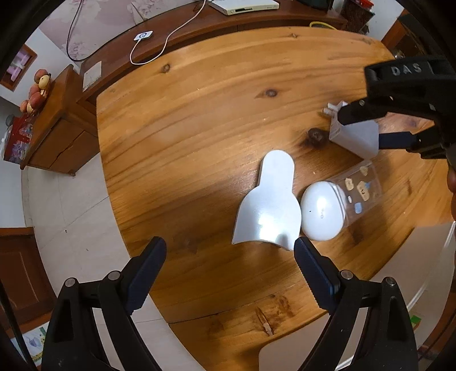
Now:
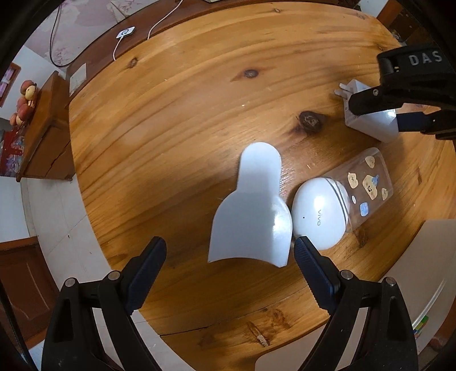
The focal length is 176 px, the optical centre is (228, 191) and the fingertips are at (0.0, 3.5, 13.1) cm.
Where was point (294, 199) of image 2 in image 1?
[302, 197]
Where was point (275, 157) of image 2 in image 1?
[290, 162]
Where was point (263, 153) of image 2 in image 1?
[281, 159]
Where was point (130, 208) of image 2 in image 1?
[158, 198]
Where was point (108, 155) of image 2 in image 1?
[139, 148]
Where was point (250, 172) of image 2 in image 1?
[269, 172]
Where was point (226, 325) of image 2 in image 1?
[236, 312]
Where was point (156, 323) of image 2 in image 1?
[167, 310]
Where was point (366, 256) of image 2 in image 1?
[361, 253]
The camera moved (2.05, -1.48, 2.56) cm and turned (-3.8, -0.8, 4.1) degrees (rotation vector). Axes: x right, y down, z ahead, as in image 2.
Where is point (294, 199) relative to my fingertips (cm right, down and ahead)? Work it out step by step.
Match in image 1: (302, 197)
Lens distortion: small
Corrected for the turn = (302, 197) rotated by (3.8, 0.8, -4.1) degrees = (305, 180)
Shift in y = 180 - 199 = -19 px
Pixels from centre = 180 - 191 = -11 px
Depth = (focal length × move down - pixels from centre × move ahead) / shift = (176 × (-1.48) - (-11) × 2.56) / (-19) = (-260.48 - (-28.16)) / (-19) = -232.32 / (-19) = 12.2 cm
Right of the camera ≈ 4.8 cm
Down from the camera ≈ 0.6 cm
Offset = (right, down, depth) - fingertips = (4.8, 0.6, 12.2) - (0.0, 3.5, 13.1) = (4.8, -2.9, -0.9) cm
Is that point where the fingertips would close? no
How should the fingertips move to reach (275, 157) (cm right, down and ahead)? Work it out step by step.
Match in image 1: (290, 162)
Lens distortion: too large to triangulate
Estimated depth ≈ 11.2 cm
Right of the camera = (x - centre x) × depth / focal length = (275 - 228) × 11.2 / 176 = 3.0 cm
Down from the camera = (y - centre y) × depth / focal length = (157 - 191) × 11.2 / 176 = -2.2 cm
Offset = (right, down, depth) - fingertips = (3.0, -2.2, 11.2) - (0.0, 3.5, 13.1) = (3.0, -5.7, -1.9) cm
Is that point where the fingertips would close? no
